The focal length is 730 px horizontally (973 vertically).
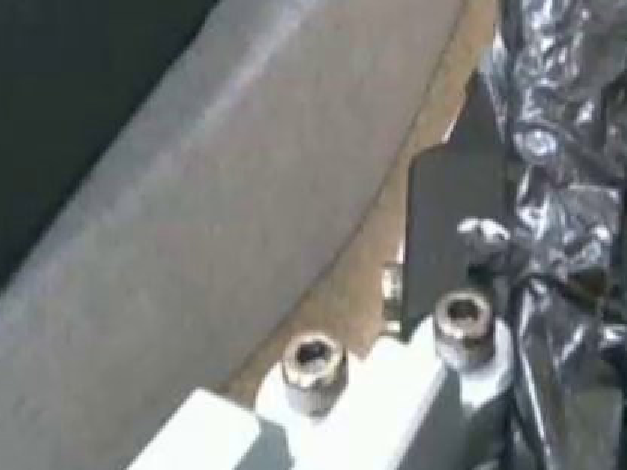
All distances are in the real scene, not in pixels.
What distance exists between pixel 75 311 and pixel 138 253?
38mm

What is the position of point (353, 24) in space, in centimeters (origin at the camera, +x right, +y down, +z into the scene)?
(2.7, -10.2, 46.7)

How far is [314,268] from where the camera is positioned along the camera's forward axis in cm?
54.1

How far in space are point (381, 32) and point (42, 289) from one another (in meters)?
0.25

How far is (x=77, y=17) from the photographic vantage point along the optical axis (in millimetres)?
354

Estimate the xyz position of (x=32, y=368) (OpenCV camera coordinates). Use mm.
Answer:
(-139, 49, 398)

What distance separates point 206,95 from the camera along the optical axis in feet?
1.33

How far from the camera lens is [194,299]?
1.507ft

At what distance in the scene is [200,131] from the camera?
15.93 inches

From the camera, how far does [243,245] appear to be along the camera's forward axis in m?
0.47

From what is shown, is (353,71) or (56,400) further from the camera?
(353,71)

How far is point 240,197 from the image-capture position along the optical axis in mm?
446

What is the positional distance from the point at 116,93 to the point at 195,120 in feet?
0.14

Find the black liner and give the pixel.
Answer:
[581, 42]

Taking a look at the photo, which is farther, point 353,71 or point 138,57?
point 353,71

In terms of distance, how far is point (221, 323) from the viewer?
1.608 feet

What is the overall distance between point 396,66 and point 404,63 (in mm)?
13

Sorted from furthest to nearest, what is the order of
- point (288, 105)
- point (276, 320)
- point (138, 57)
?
point (276, 320) > point (288, 105) > point (138, 57)
